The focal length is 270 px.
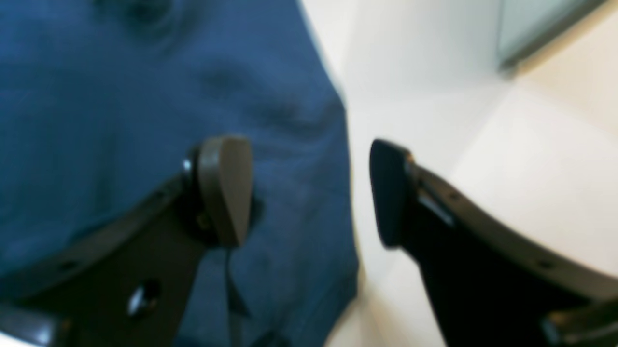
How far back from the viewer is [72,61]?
218mm

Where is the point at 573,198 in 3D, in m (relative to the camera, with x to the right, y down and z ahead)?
(0.256, 0.024, 0.253)

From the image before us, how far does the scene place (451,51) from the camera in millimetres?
268

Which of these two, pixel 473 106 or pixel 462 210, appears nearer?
pixel 462 210

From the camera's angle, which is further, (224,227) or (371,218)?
(371,218)

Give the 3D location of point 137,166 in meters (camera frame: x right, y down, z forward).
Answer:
(-0.137, -0.005, 0.210)

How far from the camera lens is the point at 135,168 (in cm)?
20.9

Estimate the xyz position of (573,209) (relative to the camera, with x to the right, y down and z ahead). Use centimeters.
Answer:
(25.4, 3.4, 25.1)

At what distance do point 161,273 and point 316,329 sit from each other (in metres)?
0.163

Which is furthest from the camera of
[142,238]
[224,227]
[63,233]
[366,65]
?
[366,65]

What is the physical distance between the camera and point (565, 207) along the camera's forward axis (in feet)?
0.821

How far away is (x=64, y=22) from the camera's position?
0.224m

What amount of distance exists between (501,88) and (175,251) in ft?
1.054

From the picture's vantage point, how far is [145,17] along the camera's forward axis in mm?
234

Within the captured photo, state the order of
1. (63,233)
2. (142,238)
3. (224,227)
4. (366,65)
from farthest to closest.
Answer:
(366,65) > (63,233) > (224,227) > (142,238)

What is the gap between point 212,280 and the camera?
0.648 feet

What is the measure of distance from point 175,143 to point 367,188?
163mm

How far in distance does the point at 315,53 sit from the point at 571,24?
7.80 inches

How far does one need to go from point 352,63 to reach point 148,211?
0.744ft

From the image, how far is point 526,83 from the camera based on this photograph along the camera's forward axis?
27.2 centimetres

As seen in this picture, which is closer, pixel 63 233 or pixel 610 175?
pixel 63 233

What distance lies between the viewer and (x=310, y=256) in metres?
0.209

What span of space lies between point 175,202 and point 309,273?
0.151 meters
